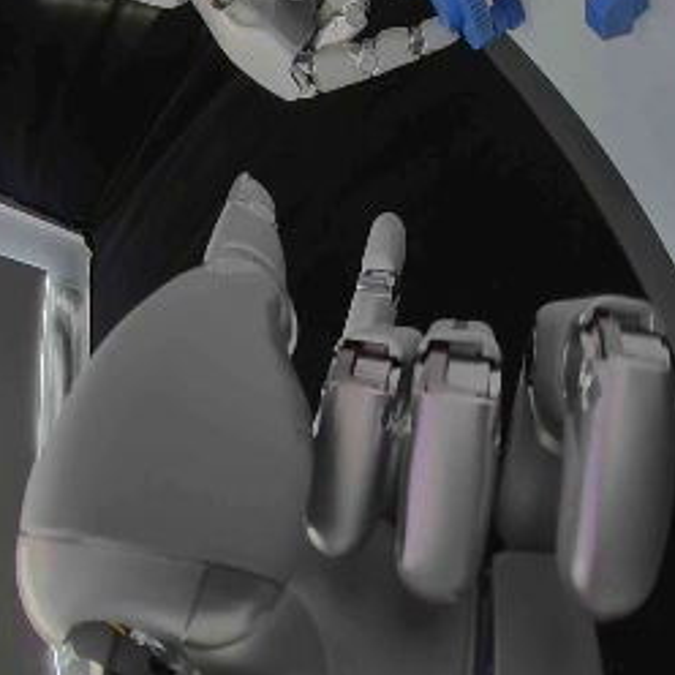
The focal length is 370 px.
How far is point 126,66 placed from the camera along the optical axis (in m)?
0.932

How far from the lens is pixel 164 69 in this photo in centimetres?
98.3

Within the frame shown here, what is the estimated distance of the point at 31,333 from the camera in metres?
1.241

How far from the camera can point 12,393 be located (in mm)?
1136

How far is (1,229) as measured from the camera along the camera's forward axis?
3.979 ft

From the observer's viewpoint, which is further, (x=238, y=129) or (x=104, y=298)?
(x=104, y=298)

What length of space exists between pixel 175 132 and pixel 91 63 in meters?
0.350

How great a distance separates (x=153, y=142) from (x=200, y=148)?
1.046 feet

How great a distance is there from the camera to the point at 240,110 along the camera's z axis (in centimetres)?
87.2

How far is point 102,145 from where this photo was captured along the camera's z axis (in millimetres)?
1150

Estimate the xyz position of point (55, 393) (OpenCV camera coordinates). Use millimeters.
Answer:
(-1172, 219, 1265)

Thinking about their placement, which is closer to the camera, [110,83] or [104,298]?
[110,83]

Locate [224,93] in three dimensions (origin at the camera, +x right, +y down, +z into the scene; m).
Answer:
(-0.314, -0.561, 0.931)

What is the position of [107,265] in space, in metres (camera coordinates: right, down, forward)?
(-0.971, -0.235, 1.359)

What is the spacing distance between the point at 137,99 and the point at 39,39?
38.4 cm

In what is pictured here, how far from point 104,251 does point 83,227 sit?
10.03 inches

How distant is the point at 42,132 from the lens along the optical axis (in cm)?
101.2

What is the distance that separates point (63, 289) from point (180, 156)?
34.15 inches

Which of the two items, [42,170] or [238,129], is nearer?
[238,129]

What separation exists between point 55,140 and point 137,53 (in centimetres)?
49.7

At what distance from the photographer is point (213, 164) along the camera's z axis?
3.051 feet
